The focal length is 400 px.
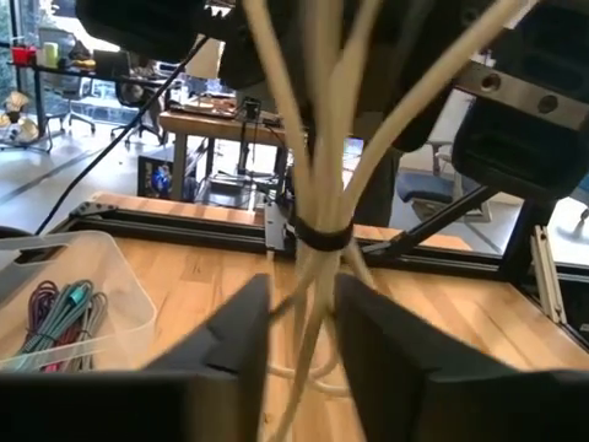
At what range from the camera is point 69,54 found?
131.73 inches

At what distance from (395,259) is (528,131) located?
0.546 meters

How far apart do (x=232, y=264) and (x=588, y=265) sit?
665 millimetres

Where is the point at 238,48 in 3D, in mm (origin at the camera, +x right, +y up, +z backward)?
(-18, 54, -123)

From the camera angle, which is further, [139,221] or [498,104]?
[139,221]

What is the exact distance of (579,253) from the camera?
312.9cm

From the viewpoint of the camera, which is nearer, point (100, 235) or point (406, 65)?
point (406, 65)

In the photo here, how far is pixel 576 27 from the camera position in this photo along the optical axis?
13.4 cm

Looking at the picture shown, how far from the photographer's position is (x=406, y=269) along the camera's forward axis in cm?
68.2

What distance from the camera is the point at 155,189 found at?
2.396 metres

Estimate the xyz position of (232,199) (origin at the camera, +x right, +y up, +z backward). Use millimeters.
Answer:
(-427, 146, -2701)

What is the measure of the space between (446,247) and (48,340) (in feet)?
2.202

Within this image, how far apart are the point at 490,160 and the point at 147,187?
2.476 meters

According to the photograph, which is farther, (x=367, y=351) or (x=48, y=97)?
(x=48, y=97)

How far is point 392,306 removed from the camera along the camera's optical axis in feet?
0.277

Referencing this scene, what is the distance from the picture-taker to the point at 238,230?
69.2 centimetres

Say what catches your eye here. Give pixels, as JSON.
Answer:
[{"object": "clear bin", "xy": [44, 301]}, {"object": "black tie", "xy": [317, 233]}]

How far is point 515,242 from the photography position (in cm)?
68.0
